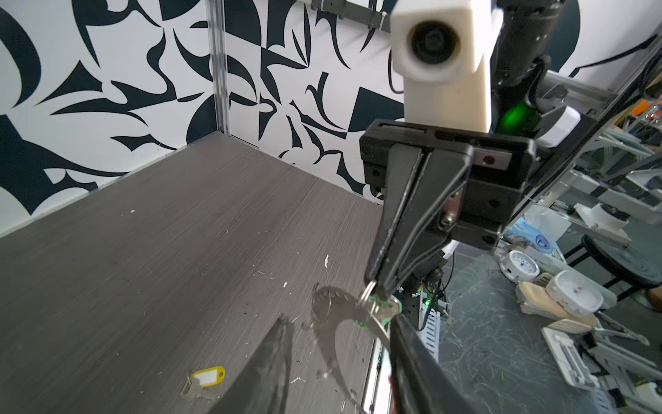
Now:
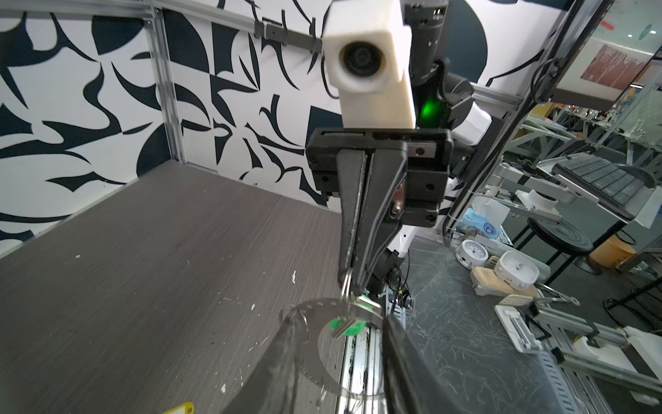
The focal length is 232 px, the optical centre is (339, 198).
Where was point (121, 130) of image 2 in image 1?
[176, 97]
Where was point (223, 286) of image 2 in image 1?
[258, 260]
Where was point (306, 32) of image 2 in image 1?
[366, 4]
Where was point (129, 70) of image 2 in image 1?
[187, 38]
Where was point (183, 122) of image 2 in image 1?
[231, 95]
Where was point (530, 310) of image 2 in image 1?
[584, 340]
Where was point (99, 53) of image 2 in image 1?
[163, 18]
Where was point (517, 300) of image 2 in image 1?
[570, 326]
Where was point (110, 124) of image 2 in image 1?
[167, 90]
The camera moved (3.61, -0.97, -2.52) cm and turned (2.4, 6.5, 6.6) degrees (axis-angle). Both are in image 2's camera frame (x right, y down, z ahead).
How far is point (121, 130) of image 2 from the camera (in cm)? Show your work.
Same point in image 1: (176, 97)
Lens distortion: small, but non-square pixels can throw off triangulation
Estimated depth ≈ 66.1 cm
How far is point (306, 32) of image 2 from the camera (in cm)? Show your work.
Same point in image 1: (366, 4)
Lens distortion: small, but non-square pixels can throw off triangulation
Estimated depth ≈ 60.6 cm
